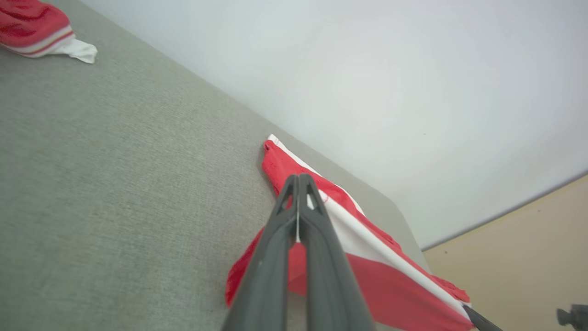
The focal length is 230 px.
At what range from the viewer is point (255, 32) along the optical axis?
0.472 meters

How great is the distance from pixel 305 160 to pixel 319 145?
0.252 meters

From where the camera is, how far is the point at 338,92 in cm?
59.4

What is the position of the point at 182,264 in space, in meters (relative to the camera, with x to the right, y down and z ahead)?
(-0.094, 0.075, 0.187)

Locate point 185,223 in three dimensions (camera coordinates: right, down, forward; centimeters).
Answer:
(-10.0, 4.5, 20.6)

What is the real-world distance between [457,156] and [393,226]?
1.463 feet

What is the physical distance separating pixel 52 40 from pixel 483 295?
1612 millimetres

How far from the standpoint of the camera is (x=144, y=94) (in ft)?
0.860

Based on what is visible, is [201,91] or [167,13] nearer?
[201,91]

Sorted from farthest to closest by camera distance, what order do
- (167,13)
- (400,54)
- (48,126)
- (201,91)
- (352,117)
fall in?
(352,117), (400,54), (167,13), (201,91), (48,126)

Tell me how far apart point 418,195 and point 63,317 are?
3.455ft

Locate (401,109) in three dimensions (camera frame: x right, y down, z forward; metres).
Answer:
(0.316, -0.195, 0.648)

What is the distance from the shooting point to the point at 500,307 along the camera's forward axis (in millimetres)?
986

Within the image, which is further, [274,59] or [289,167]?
[274,59]

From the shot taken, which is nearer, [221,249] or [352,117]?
[221,249]

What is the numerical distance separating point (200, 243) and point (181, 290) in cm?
4.2

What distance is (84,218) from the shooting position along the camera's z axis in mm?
158

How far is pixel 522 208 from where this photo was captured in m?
1.050

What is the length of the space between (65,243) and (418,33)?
690 mm

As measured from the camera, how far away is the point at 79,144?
0.182 meters

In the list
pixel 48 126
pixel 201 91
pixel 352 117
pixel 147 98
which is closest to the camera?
pixel 48 126

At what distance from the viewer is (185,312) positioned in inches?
6.72

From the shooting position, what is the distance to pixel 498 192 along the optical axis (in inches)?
38.45
